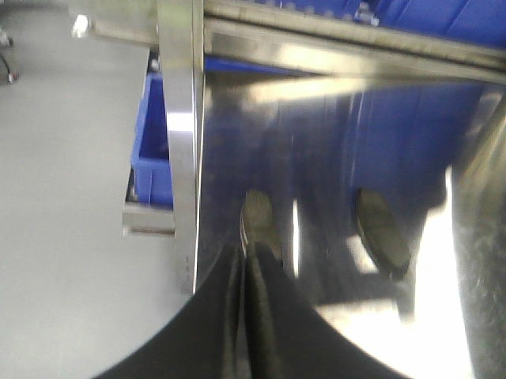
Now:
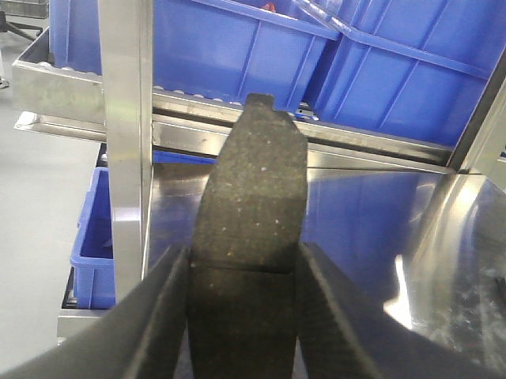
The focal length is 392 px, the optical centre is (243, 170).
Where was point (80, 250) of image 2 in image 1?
[138, 152]
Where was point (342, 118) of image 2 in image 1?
[407, 20]
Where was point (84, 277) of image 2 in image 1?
[144, 176]
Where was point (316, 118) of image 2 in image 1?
[377, 22]
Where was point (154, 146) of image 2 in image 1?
[206, 53]
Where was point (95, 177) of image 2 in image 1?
[147, 85]
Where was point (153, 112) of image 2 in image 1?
[205, 17]
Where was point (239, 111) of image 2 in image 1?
[293, 14]
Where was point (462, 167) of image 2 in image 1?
out of view
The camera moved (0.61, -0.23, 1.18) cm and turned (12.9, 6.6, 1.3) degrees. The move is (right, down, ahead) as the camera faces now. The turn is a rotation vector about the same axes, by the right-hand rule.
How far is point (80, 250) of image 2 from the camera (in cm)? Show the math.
Match in image 1: (138, 152)
Lens distortion: small
With the camera's turn undone = (138, 152) rotated by (-12.9, -6.6, -1.3) degrees = (86, 245)
Shift in x = 86 - 80 = 6 px, too small to triangulate
Estimated depth ~ 82.0 cm
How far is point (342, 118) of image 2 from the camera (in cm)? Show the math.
Match in image 1: (407, 20)
Lens distortion: small
With the camera's turn undone = (407, 20) rotated by (-12.9, -6.6, -1.3) degrees = (346, 116)
Shift in x = 346 - 342 = 4 px, too small to triangulate
Estimated depth ~ 73.9 cm
